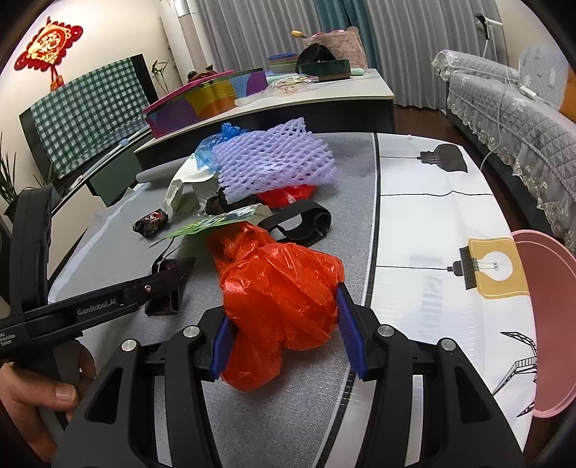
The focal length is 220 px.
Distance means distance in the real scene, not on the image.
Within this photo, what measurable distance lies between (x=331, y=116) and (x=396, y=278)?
22.5 centimetres

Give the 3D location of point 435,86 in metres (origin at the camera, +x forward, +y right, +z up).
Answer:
(1.296, 1.320, 1.333)

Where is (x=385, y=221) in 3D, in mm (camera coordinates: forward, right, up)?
(196, 92, 14)

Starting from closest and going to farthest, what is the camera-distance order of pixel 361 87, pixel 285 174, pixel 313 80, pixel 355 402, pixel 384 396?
pixel 384 396, pixel 355 402, pixel 285 174, pixel 361 87, pixel 313 80

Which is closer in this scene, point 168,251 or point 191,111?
point 168,251

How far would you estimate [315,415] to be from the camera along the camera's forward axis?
0.099 metres

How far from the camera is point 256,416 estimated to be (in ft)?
0.342

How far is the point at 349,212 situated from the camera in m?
0.220

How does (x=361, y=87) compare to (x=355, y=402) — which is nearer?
(x=355, y=402)

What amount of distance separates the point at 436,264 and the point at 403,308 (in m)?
0.049

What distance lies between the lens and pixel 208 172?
0.884 feet

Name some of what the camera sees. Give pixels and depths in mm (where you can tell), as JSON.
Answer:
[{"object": "pink basin", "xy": [547, 324]}, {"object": "wrapper", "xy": [160, 306], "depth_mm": 179}, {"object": "crumpled orange plastic bag", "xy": [281, 288], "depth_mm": 97}, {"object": "black strap", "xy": [302, 220], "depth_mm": 206}]

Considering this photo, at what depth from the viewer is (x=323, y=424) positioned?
93mm

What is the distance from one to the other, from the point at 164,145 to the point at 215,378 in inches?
19.13

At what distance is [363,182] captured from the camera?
0.822ft

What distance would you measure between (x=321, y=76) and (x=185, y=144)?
1.241 ft

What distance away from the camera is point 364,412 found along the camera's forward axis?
9.2 cm

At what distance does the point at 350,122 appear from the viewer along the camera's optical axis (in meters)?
0.260
